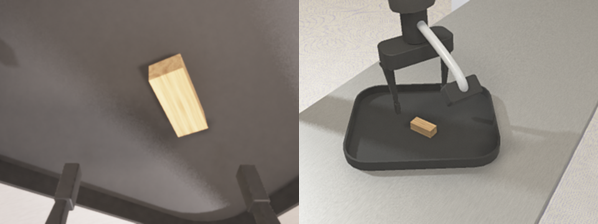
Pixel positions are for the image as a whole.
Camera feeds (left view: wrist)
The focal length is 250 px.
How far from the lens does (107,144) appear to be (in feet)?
0.640

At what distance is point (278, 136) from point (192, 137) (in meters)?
0.062

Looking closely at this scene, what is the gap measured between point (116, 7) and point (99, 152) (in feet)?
0.373

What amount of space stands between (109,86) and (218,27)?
0.238 ft

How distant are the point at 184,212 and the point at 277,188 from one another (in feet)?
0.293

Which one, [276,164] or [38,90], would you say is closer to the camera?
[38,90]

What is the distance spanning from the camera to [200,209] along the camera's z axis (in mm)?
252

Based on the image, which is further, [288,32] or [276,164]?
[276,164]

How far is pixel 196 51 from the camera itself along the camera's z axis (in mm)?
147

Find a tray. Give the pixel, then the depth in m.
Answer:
(111, 120), 0.179 m

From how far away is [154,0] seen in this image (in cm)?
12.9

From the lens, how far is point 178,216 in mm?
261

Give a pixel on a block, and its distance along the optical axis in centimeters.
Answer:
[177,95], 14.6 centimeters

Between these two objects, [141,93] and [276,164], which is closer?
[141,93]

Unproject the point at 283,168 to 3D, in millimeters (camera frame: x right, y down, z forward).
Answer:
(109, 46, 212)

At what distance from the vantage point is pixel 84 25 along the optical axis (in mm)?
137

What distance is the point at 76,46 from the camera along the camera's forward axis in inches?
5.69

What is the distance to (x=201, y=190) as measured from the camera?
0.232 meters

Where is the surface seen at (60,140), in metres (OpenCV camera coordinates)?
(-0.068, 0.022, 0.192)
